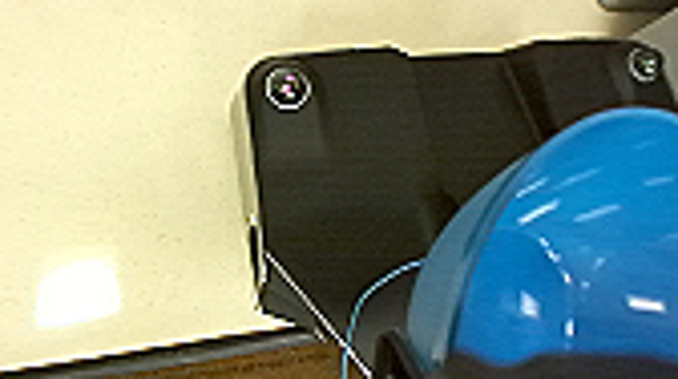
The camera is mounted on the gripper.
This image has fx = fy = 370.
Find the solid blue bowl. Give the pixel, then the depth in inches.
(x=571, y=251), 6.9 inches

